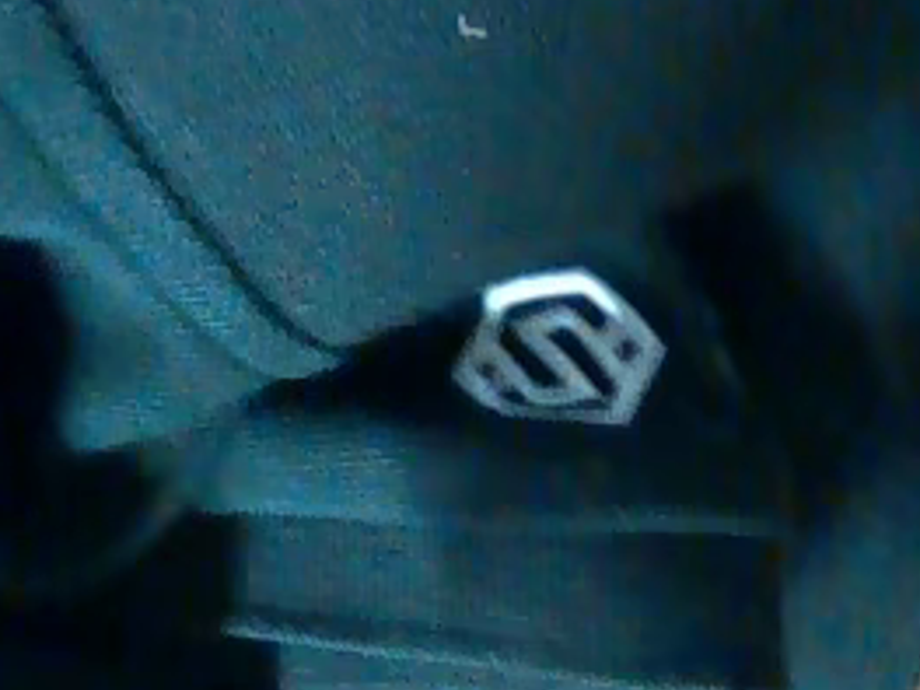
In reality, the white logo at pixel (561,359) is 1.6 cm wide.
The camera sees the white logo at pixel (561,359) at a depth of 10.2 cm.
